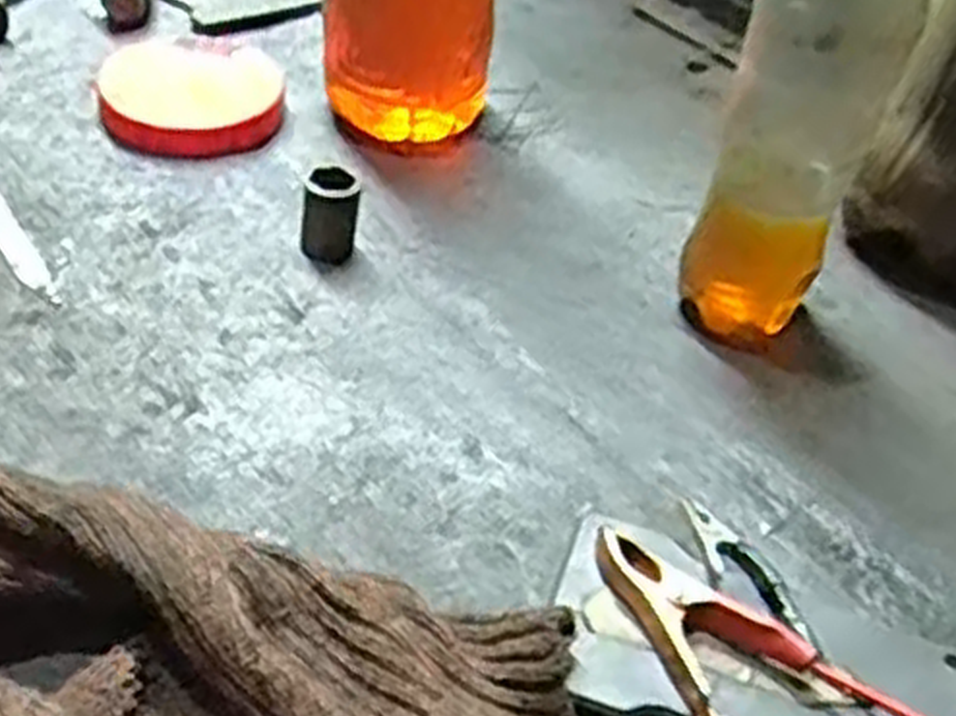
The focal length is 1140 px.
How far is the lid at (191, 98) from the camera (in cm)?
54.7
